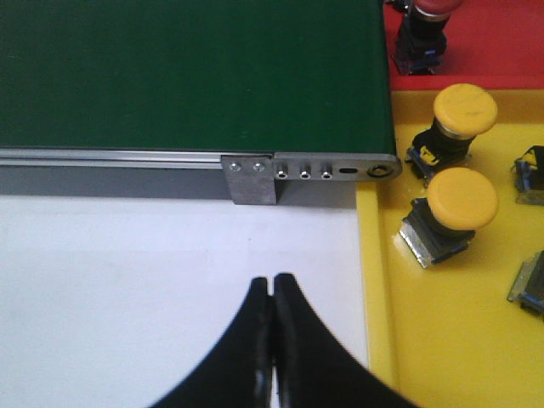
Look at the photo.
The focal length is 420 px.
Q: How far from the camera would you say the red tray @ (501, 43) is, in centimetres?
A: about 38.3 centimetres
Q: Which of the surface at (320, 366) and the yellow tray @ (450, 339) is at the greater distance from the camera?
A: the yellow tray @ (450, 339)
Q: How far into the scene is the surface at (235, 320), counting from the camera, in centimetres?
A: about 8.9 centimetres
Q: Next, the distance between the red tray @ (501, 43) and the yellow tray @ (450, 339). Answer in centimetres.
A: about 27.1 centimetres
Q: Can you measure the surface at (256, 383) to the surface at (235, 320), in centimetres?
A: about 2.3 centimetres
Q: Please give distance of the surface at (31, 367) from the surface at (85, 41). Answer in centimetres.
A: about 23.3 centimetres
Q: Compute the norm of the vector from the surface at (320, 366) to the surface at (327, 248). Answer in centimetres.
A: about 24.0 centimetres
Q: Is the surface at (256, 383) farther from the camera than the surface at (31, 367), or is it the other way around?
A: the surface at (31, 367)
